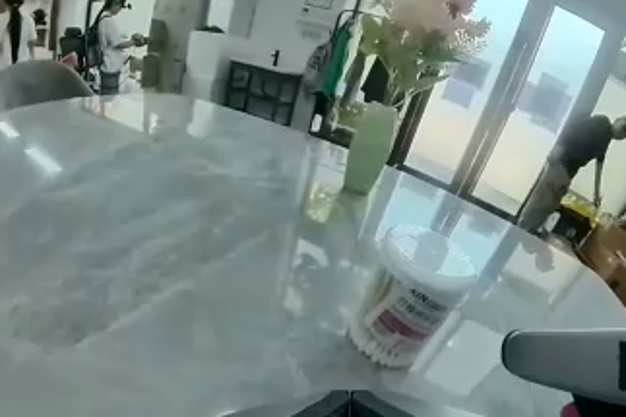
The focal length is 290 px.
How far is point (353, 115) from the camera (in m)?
3.200
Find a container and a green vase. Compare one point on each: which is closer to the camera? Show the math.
Container: at (425, 276), depth ≈ 14.6 cm
Green vase: at (373, 142), depth ≈ 37.1 cm
Compare the depths: 14.6 < 37.1
Closer: container
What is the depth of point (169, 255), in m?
0.196
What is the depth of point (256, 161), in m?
0.404
